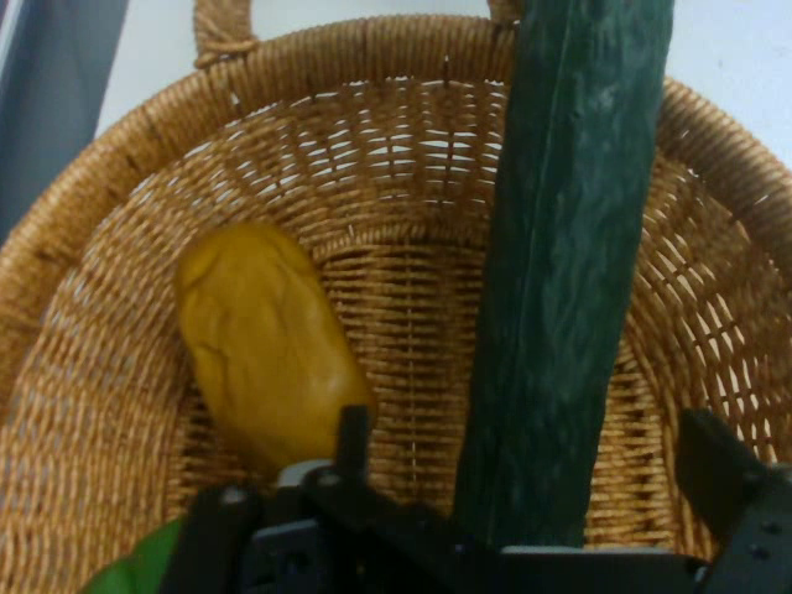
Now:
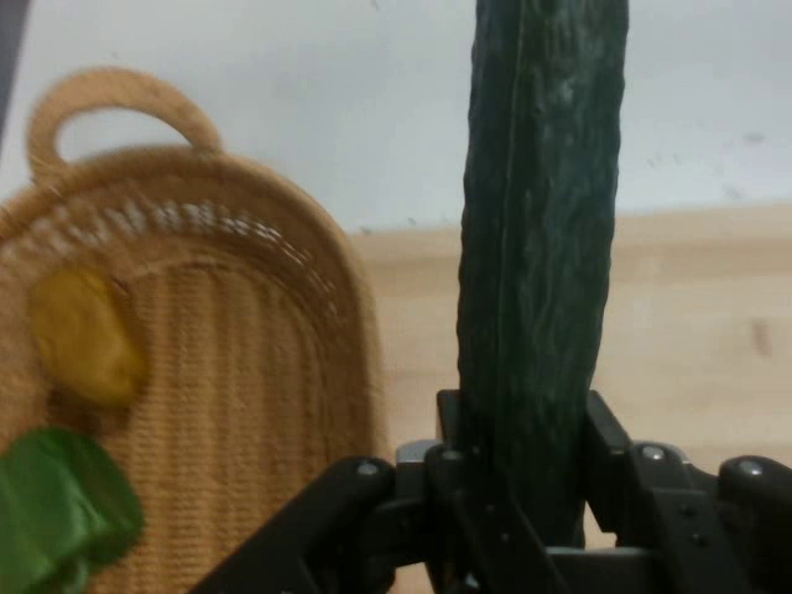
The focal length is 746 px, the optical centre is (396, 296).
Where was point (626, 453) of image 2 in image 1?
on the gripper
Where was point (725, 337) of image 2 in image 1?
out of view
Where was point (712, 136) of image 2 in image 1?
out of view
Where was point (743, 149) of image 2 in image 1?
out of view
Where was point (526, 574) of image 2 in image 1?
on the gripper
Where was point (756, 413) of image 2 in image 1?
out of view
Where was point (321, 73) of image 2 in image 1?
out of view
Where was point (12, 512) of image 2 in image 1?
out of view
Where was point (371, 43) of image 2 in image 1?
out of view
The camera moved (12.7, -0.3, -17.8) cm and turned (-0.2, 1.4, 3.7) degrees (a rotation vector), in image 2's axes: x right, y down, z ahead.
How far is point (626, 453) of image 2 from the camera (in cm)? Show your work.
Match in image 1: it moves with the camera, so can't triangulate
Depth ≈ 13.9 cm
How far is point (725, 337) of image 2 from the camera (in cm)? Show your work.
Match in image 1: out of view, so can't triangulate
Depth ≈ 41.4 cm
